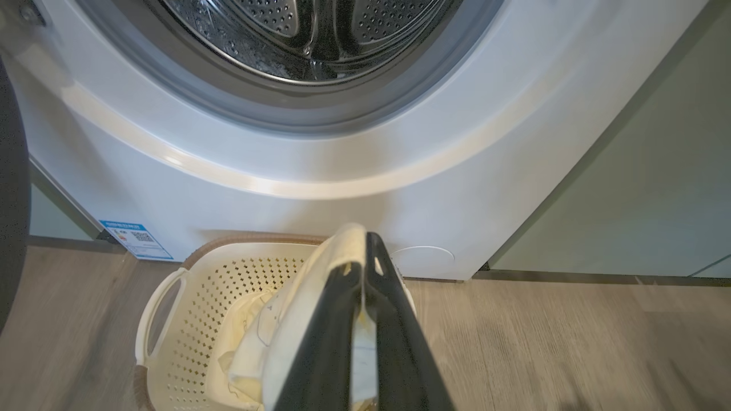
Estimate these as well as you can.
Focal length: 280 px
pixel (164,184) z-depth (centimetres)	31.9
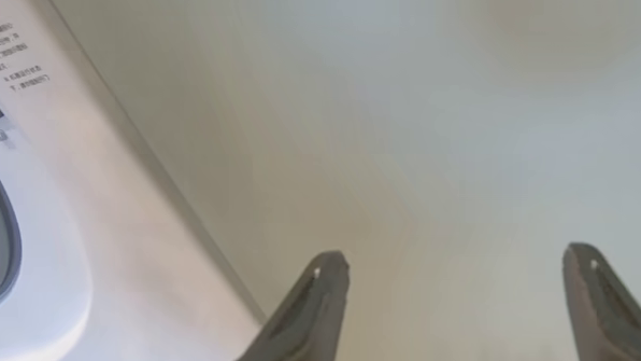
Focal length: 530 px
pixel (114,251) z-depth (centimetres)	44.7
